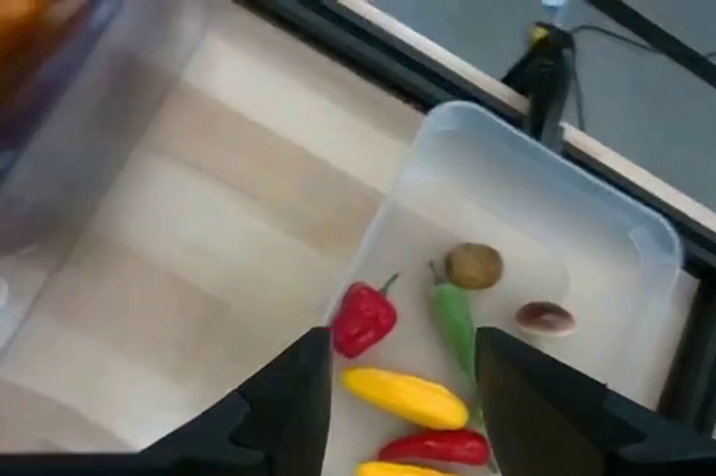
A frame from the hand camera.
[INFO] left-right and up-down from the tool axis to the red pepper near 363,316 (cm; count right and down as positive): (-1.4, 4.6)
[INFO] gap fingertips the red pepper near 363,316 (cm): 12.1
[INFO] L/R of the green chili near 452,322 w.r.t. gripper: right
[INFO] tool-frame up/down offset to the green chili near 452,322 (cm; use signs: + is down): 5.6
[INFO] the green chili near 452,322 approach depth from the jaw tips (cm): 12.5
